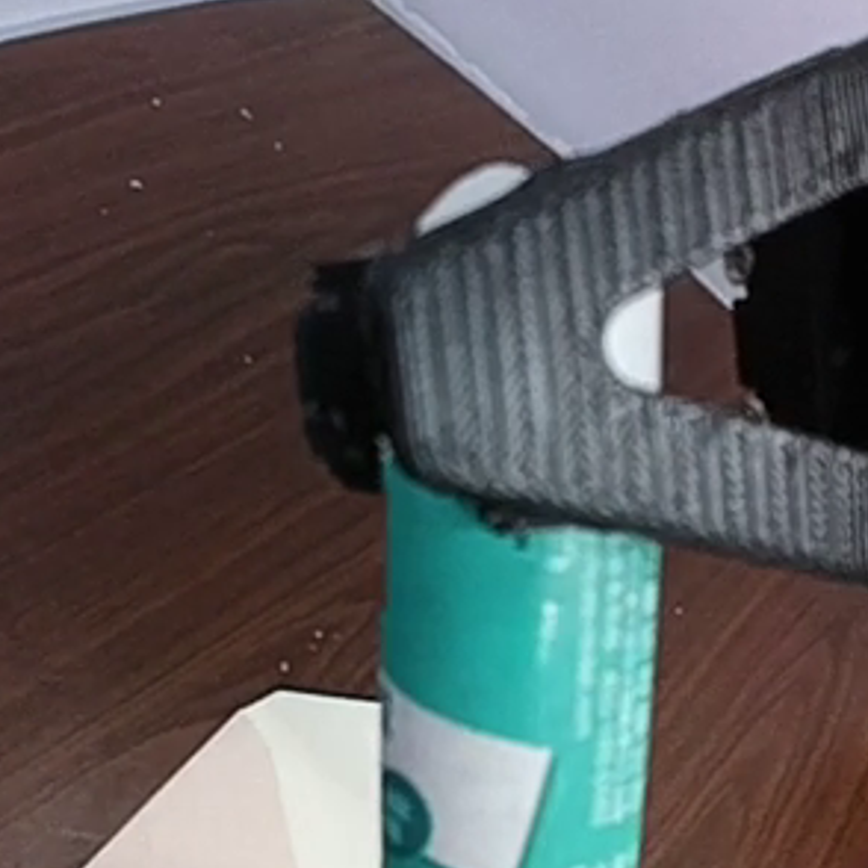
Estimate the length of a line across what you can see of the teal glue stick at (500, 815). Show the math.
Real span ≈ 2.1 cm
Edge pixels: (386, 812), (640, 820)
Span in pixels = √((640 − 386)² + (820 − 812)²) = 254 px
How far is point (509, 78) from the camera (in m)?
0.777
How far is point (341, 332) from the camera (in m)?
0.082
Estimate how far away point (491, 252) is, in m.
0.062
